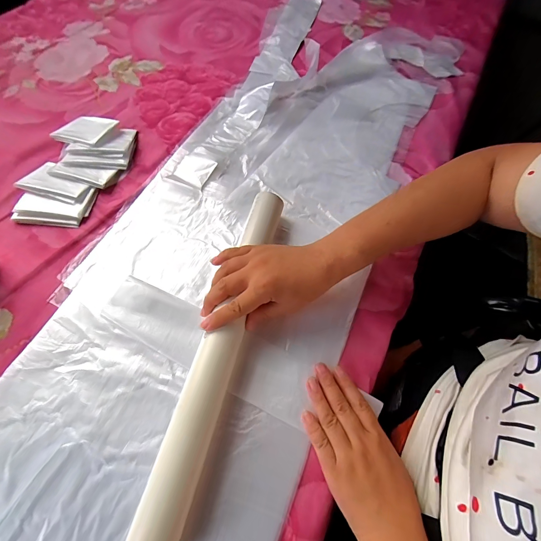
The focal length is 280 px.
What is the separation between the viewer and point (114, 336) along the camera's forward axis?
0.984ft

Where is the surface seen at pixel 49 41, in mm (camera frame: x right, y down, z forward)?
(-427, -444, 541)

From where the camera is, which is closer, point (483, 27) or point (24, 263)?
point (24, 263)

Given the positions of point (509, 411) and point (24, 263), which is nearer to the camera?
point (509, 411)

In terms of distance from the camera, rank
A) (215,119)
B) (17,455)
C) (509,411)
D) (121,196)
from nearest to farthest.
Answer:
(509,411) → (17,455) → (121,196) → (215,119)

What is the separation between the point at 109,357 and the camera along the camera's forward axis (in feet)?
0.96

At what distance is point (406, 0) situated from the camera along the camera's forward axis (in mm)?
659

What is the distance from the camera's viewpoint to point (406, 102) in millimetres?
491

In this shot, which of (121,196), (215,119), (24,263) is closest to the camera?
(24,263)

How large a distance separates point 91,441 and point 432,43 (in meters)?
0.86

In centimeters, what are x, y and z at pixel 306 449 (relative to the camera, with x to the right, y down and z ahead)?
(3.4, 16.8, 26.4)

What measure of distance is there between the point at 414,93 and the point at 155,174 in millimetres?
468

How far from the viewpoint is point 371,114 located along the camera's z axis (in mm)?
477

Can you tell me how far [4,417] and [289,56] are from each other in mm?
679

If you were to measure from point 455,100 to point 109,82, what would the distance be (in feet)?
2.02

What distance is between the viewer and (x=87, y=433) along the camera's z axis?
26.2 cm

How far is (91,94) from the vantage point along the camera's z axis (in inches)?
18.87

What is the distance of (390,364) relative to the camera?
38.1 centimetres

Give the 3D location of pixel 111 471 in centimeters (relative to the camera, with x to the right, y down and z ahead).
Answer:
(-14.2, 18.0, 25.2)

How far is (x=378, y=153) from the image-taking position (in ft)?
1.43

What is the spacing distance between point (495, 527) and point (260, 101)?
1.716 feet

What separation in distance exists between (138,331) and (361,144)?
0.41 m

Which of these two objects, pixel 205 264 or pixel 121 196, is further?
pixel 121 196
